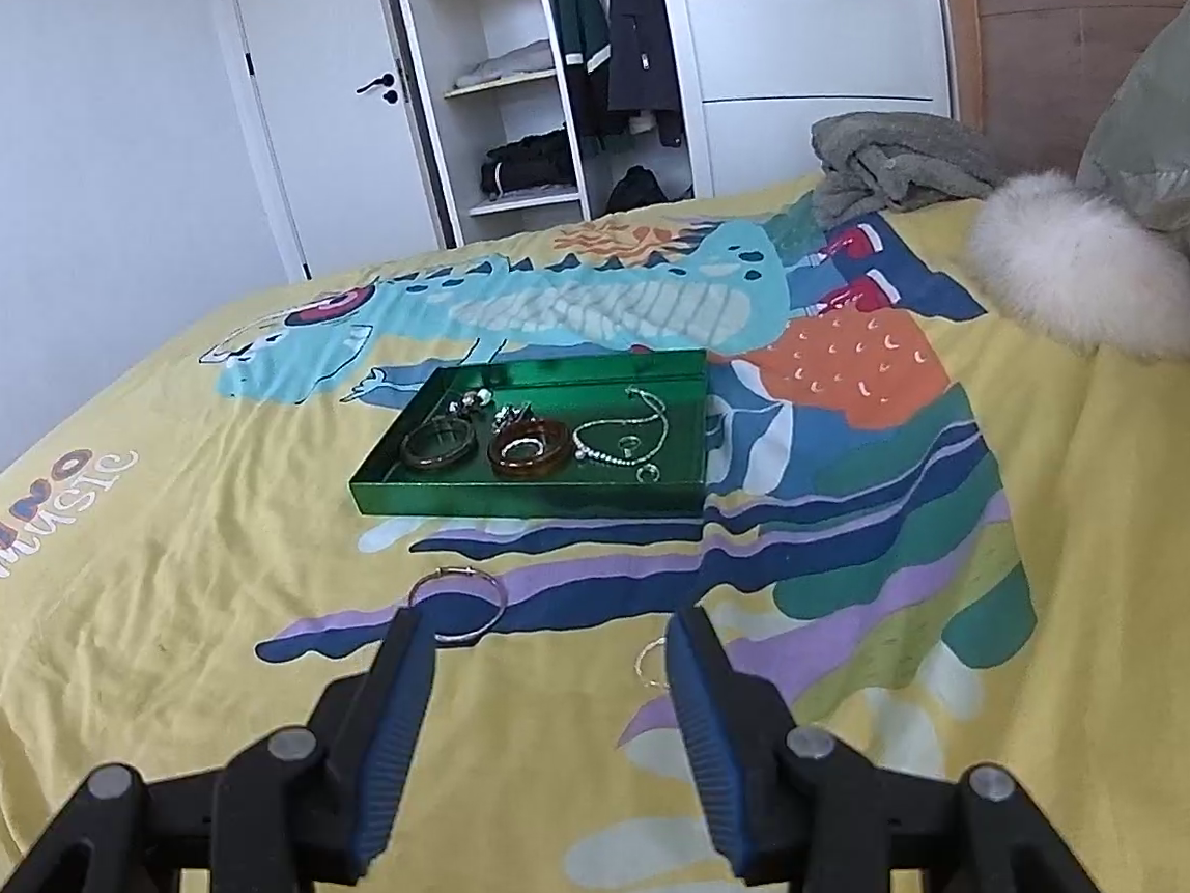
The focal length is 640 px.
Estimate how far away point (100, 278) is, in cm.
176.9
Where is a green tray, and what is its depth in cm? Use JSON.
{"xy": [562, 388], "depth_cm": 67.4}
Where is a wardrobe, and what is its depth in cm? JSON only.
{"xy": [798, 4], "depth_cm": 121.9}
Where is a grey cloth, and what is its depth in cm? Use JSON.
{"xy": [897, 159], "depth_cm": 72.6}
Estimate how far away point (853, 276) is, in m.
0.701
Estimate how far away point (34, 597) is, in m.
0.512
